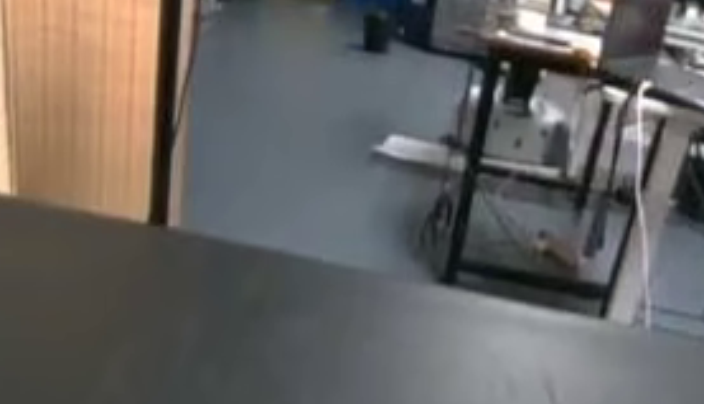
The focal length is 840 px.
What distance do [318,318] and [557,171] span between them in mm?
3312

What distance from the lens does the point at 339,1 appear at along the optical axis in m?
7.089

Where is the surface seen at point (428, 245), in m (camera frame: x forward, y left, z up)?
(2.863, -0.265, -0.152)

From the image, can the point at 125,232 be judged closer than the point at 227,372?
No

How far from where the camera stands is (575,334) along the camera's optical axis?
0.602 metres

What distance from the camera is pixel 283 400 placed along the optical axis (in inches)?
18.69

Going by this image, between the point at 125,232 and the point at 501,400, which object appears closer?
the point at 501,400

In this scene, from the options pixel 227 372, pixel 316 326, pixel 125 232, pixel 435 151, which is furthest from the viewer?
pixel 435 151

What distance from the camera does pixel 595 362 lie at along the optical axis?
0.566 meters

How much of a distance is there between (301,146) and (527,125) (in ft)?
3.394

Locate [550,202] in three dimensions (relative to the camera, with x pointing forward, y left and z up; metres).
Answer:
(3.500, -0.837, -0.004)

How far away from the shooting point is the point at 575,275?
2.801 meters

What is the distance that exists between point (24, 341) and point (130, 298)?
0.082 m

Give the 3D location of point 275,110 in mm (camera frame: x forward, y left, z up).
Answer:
(4117, 356, 426)

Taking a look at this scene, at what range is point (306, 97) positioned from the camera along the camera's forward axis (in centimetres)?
442.5

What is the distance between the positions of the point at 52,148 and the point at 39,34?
10.37 inches

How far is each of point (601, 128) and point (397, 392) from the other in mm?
3076

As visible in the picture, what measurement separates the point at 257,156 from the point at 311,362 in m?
2.959

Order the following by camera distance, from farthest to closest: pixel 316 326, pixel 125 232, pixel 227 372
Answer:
pixel 125 232, pixel 316 326, pixel 227 372

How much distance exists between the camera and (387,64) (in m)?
5.502

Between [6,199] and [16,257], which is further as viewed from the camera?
[6,199]

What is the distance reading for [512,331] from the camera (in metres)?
0.592

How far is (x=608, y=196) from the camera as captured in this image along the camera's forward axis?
348.3 centimetres
